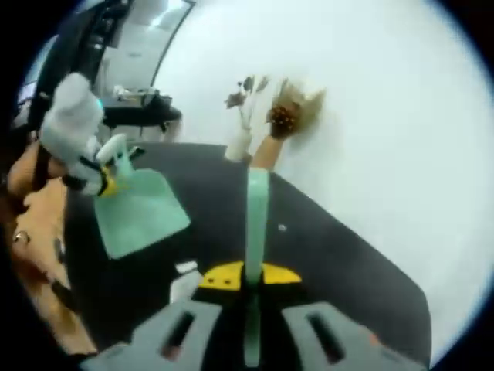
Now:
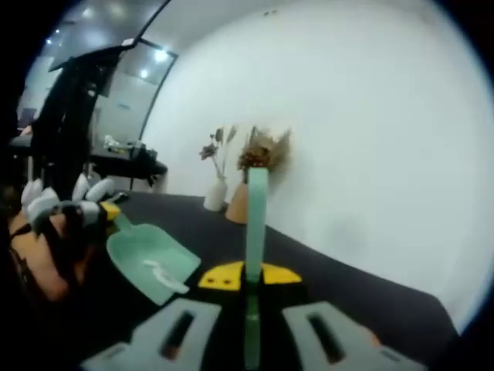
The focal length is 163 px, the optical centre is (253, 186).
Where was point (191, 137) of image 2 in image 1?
[210, 82]
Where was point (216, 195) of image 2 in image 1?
[239, 145]
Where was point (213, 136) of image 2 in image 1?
[241, 84]
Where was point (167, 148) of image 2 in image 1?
[182, 92]
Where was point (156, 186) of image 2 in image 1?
[169, 132]
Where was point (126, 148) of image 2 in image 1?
[137, 95]
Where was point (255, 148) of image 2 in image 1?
[287, 102]
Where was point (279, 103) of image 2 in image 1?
[313, 59]
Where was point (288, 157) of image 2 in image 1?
[318, 116]
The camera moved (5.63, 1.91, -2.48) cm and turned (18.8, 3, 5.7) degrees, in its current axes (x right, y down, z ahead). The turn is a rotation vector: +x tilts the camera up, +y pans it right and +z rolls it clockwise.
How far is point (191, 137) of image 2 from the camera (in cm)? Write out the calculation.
Same point in image 1: (210, 82)
Lens distortion: too large to triangulate
Estimated depth ≈ 103.2 cm
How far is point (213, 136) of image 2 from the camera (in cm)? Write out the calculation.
Same point in image 1: (241, 84)
Lens distortion: too large to triangulate
Estimated depth ≈ 57.7 cm
